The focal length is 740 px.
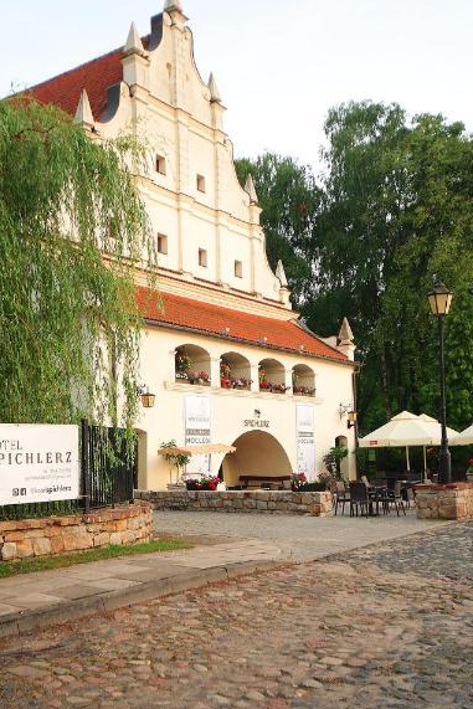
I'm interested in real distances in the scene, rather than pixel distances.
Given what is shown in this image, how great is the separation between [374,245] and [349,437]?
13.4m

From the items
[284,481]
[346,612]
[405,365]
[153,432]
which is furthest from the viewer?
[405,365]

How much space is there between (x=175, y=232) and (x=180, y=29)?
9558 mm

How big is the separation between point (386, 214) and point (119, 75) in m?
19.0

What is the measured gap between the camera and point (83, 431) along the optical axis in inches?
450

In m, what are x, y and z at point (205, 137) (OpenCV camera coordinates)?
(-1.44, -9.91, 34.53)

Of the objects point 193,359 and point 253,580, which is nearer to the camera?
point 253,580

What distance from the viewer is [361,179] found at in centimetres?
4425

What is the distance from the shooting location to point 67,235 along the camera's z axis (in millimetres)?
11520

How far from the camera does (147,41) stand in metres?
33.3

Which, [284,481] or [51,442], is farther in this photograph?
[284,481]

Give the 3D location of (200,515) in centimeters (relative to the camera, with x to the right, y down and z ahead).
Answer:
(-99, 442, 2017)

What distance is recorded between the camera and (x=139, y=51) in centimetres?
3071

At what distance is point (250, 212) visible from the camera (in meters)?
36.2

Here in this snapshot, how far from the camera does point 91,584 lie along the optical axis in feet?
28.1

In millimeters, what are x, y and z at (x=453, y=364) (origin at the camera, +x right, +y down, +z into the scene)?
(10880, 525, 37907)

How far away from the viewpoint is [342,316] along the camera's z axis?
45543mm

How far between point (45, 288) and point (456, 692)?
7.91 metres

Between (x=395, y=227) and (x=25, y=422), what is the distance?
35626 mm

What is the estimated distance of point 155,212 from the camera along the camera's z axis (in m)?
30.8

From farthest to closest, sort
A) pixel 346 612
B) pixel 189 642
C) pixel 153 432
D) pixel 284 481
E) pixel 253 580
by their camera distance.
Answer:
pixel 284 481
pixel 153 432
pixel 253 580
pixel 346 612
pixel 189 642

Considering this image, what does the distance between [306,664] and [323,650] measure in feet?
1.57

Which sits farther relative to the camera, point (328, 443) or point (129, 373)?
point (328, 443)
